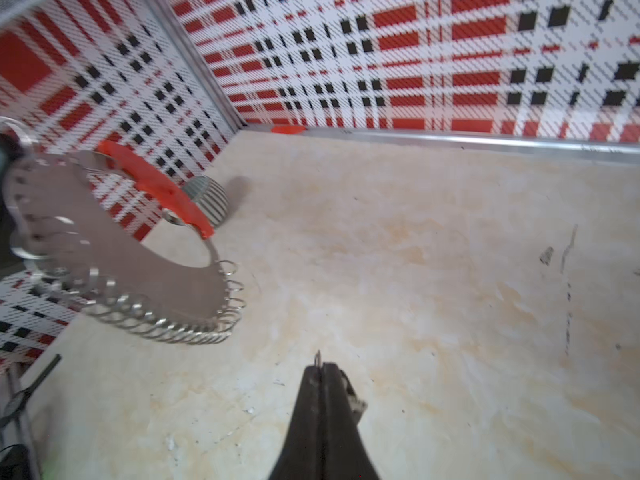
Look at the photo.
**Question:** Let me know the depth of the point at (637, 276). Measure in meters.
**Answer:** 0.264 m

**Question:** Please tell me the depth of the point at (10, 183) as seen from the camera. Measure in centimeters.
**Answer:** 13.4 cm

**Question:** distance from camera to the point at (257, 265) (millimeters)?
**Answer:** 463 mm

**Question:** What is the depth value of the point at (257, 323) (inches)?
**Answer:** 15.8 in

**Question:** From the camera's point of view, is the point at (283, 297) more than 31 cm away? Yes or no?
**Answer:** yes

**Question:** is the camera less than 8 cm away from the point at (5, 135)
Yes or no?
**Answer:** no

